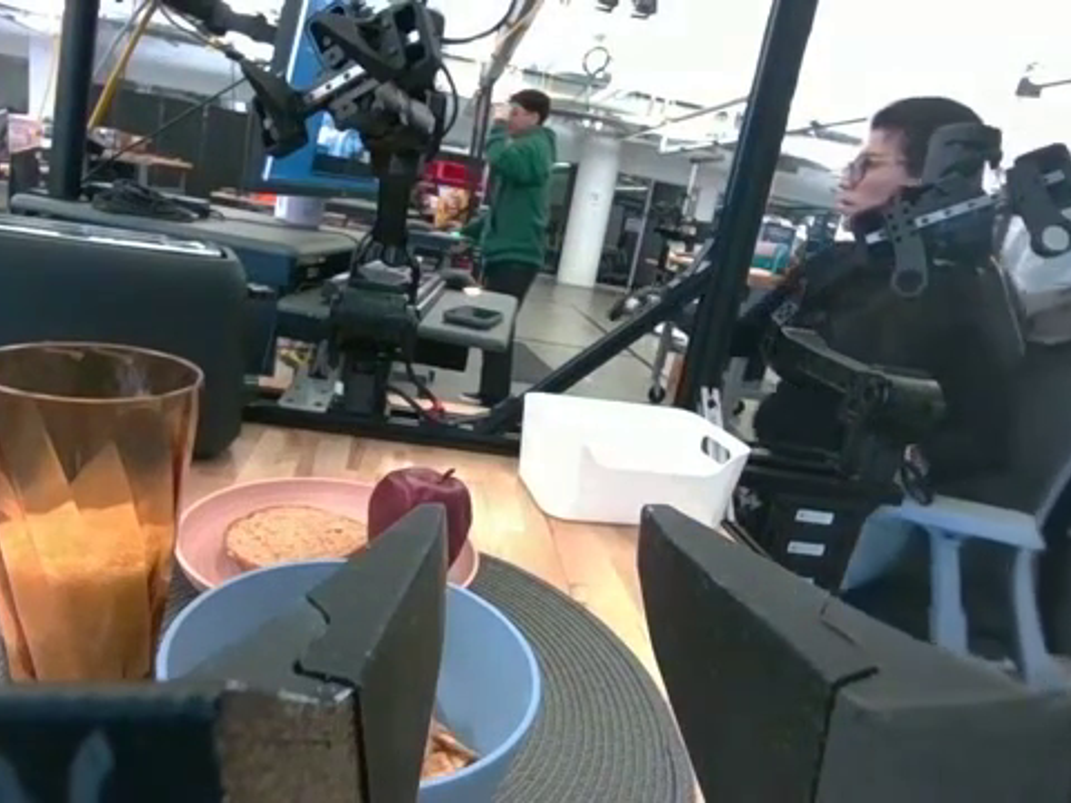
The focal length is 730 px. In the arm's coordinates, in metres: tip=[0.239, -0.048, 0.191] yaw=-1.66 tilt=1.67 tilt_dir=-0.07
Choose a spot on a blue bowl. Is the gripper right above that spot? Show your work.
Blue bowl: pixel (489, 679)
Where the gripper would land: below the image
Error right in the image ≈ 0.023 m
Error up in the image ≈ 0.187 m
Image right, in the arm's axes = (cos(yaw), sin(yaw)) = (cos(-1.66), sin(-1.66)) = (-0.089, -0.996)
Image up, in the arm's axes = (-sin(yaw), cos(yaw)) = (0.996, -0.089)
Move = error right × image right + error up × image up = 0.023 × (-0.089, -0.996) + 0.187 × (0.996, -0.089) = (0.184, -0.040) m
Target = tip + move = (0.239, -0.048) + (0.184, -0.040) = (0.423, -0.088) m
Distance to move = √(0.184² + (-0.040)²) = 0.188 m
Lined up (within 0.02 m)? 0.188 ≥ 0.02, so no
